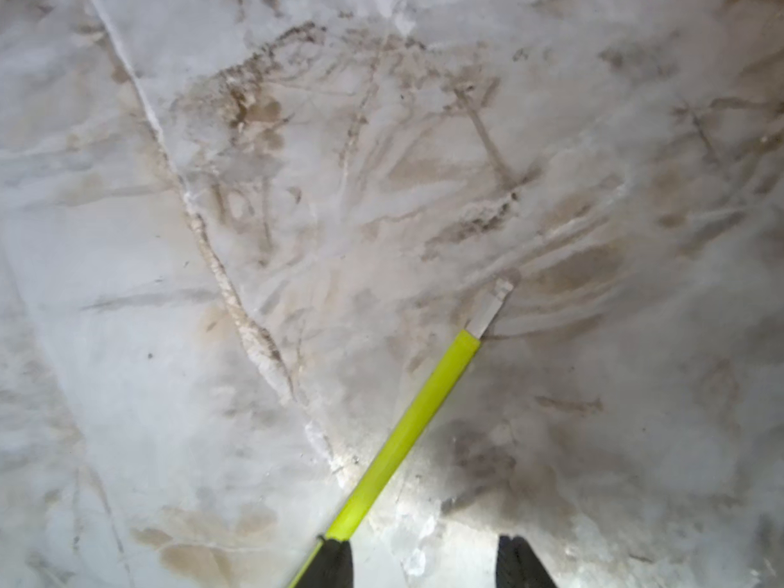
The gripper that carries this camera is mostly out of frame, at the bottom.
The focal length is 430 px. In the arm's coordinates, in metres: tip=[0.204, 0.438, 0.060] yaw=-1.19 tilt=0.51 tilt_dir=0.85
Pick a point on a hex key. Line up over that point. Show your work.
Hex key: pixel (406, 426)
Where the gripper would land: (460, 489)
Gap right in the picture ≈ -0.017 m
Gap up in the picture ≈ 0.017 m
Picture right, in the arm's axes = (cos(yaw), sin(yaw)) = (cos(-1.19), sin(-1.19)) = (0.372, -0.928)
Picture up, in the arm's axes = (-sin(yaw), cos(yaw)) = (0.928, 0.372)
Move = gap right × picture right + gap up × picture up = -0.017 × (0.372, -0.928) + 0.017 × (0.928, 0.372) = (0.009, 0.022) m
New position = tip + move = (0.204, 0.438) + (0.009, 0.022) = (0.213, 0.460) m
Distance to move = √(0.009² + 0.022²) = 0.024 m
Lined up to begin with (within 0.02 m)? 0.024 ≥ 0.02, so no
